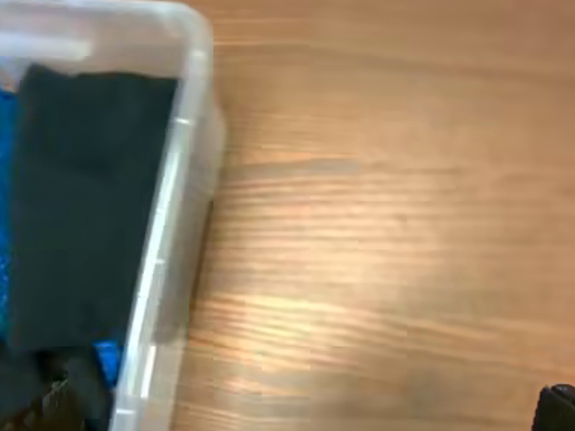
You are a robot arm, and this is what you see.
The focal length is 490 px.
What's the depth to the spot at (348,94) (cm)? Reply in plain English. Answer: Along the camera's viewing axis, the spot at (348,94) is 42.5 centimetres out.
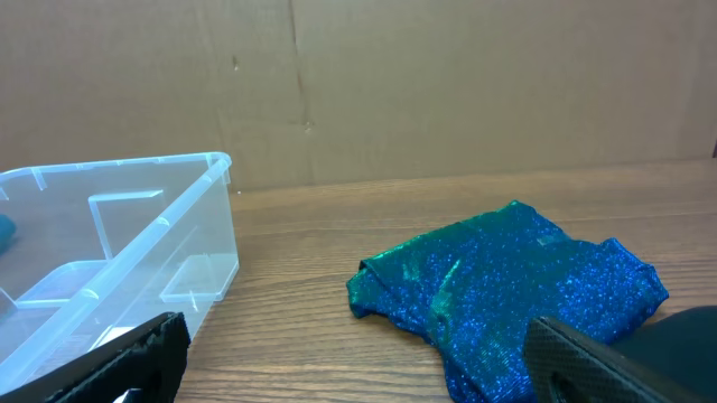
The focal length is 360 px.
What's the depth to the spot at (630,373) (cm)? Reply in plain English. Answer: Along the camera's viewing axis, the spot at (630,373) is 6.2 centimetres out.
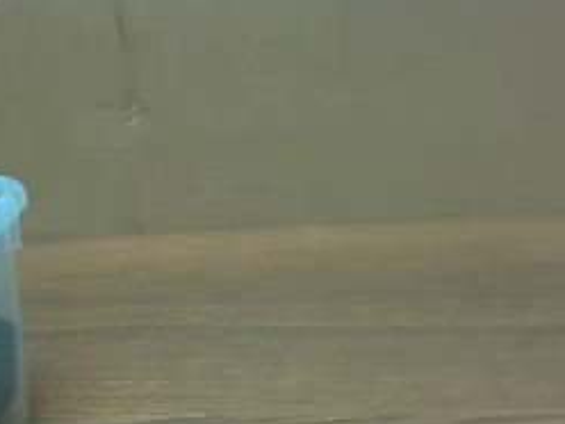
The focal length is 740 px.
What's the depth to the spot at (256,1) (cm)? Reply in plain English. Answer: Along the camera's viewing axis, the spot at (256,1) is 60.2 centimetres out.
